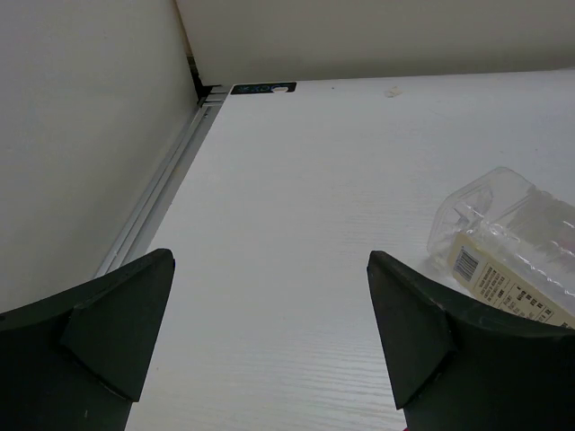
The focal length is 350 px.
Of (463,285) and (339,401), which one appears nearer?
(339,401)

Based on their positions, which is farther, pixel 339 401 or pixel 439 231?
pixel 439 231

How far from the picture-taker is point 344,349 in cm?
27.6

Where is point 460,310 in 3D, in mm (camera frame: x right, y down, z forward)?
(42, 21, 82)

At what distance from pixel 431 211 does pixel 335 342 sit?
0.567ft

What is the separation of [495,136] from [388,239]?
0.22 metres

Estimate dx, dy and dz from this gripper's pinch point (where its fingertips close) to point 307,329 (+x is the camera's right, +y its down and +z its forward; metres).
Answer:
(0.028, 0.075, 0.142)

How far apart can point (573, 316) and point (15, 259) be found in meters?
0.43

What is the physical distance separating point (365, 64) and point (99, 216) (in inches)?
18.37

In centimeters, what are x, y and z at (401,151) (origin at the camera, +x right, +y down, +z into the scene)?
(14.8, -8.3, 43.2)

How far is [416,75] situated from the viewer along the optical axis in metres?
0.58

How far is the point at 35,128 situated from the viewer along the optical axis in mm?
333

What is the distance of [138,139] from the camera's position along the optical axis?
0.49m

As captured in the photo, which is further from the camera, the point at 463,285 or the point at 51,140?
the point at 51,140

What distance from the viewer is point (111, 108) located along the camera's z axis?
0.43 meters

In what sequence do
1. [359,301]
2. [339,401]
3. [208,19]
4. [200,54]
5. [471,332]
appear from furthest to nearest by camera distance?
[200,54] > [208,19] > [359,301] > [339,401] > [471,332]

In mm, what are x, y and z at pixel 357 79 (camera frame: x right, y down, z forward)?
(124, -226, 570)

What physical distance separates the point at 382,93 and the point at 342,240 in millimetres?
292

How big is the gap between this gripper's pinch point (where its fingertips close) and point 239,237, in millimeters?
226

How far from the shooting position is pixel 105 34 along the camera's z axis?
417 mm

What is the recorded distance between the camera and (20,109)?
31.7 cm

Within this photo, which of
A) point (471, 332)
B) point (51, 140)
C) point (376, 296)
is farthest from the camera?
point (51, 140)

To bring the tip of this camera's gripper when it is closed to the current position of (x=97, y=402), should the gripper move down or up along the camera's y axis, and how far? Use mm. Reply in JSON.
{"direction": "down", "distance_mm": 32}

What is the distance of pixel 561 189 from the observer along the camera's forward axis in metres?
0.35

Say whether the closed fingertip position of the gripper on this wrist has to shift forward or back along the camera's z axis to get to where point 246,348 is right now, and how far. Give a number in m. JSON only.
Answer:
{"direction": "forward", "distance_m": 0.139}

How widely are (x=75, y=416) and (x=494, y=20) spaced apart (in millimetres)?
649

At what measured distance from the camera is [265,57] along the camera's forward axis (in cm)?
59.8
